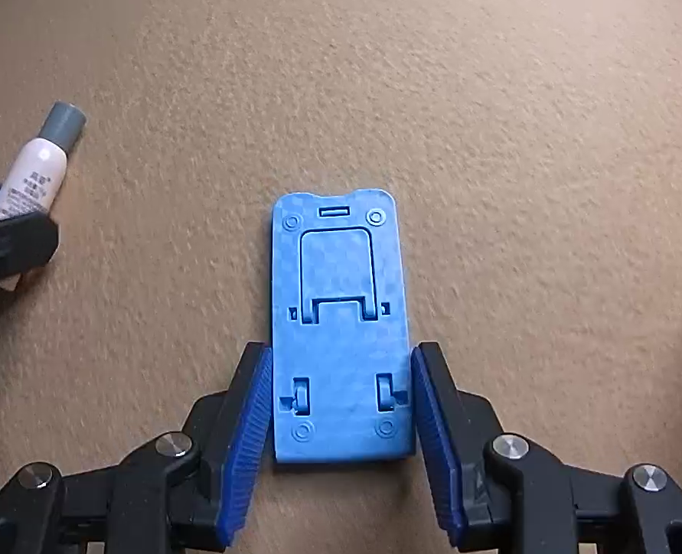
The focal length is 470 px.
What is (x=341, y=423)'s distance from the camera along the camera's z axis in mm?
114

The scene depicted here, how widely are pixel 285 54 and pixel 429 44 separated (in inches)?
2.14

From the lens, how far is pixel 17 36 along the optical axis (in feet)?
0.61

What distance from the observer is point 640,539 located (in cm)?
5.4

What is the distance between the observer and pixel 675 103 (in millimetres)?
146

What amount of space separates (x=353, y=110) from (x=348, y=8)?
0.05 metres

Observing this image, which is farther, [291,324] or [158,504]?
[291,324]

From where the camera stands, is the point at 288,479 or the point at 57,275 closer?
the point at 288,479

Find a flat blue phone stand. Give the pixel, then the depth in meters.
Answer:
(339, 301), 0.123 meters

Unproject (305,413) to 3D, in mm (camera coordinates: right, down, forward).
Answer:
(-9, 34, 116)

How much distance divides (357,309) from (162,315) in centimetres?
6.1

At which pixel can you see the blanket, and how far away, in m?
(416, 49), 0.159 m

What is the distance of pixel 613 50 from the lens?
154 mm

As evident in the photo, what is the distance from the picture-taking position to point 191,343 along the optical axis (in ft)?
0.45

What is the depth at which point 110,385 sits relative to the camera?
134 millimetres

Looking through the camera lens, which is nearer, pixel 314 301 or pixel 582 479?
pixel 582 479

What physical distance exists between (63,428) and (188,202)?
8.7cm

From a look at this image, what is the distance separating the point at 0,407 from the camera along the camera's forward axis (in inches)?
5.26

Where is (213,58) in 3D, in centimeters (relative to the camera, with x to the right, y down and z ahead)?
(-5.0, -8.4, 16.5)
